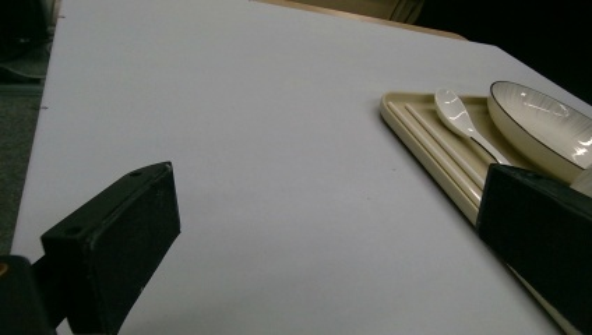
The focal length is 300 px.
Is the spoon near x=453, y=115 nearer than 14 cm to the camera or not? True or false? false
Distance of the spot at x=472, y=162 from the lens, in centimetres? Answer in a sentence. The camera sees the spot at x=472, y=162 at a depth of 27.4 cm.
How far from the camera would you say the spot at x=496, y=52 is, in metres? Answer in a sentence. From the lens, the spot at x=496, y=52 is about 0.626 m away.
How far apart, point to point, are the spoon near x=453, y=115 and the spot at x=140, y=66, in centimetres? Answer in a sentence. Between the spoon near x=453, y=115 and the spot at x=140, y=66, the distance is 28.8 cm.
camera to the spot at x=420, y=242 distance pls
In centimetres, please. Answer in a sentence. The z-distance from the camera to the spot at x=420, y=242 is 19.1 cm.
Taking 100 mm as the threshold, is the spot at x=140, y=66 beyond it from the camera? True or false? true
